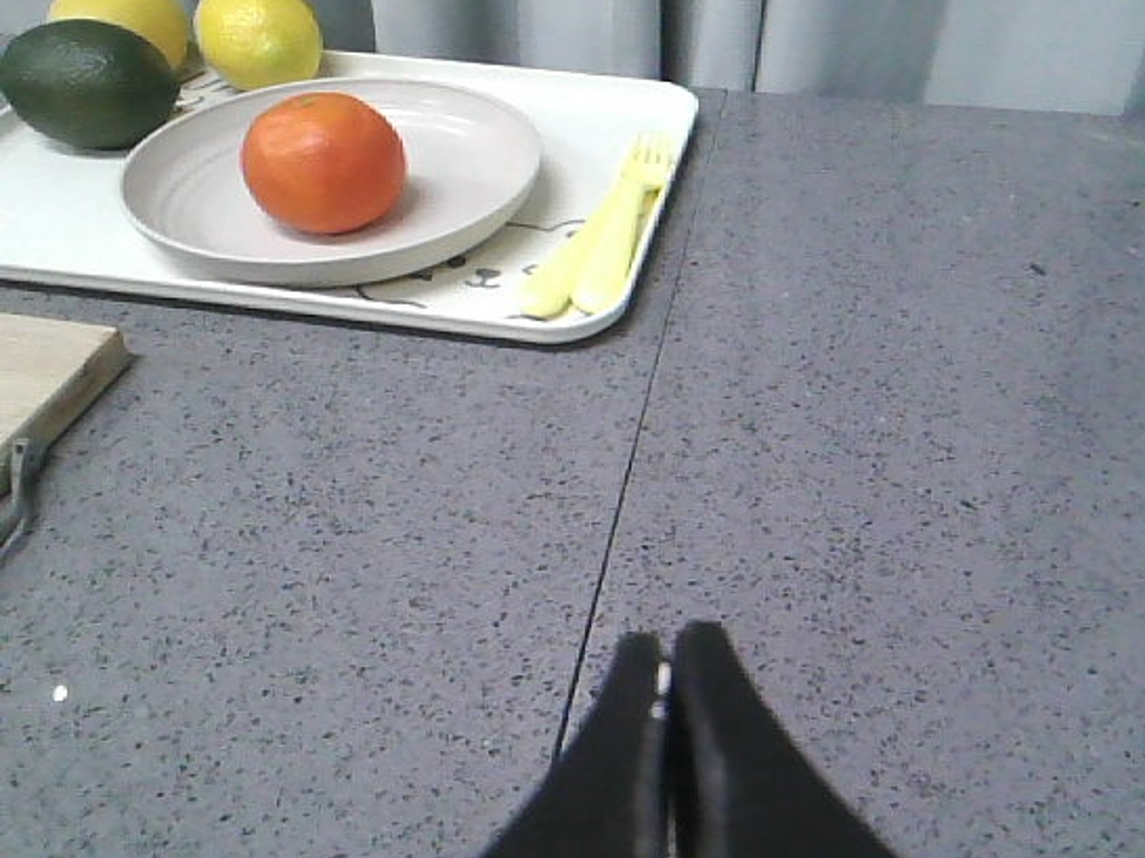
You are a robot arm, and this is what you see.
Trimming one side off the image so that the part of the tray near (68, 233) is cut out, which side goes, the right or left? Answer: left
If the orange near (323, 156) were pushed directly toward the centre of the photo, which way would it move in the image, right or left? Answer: right
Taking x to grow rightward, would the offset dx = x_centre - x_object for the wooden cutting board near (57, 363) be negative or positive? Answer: positive
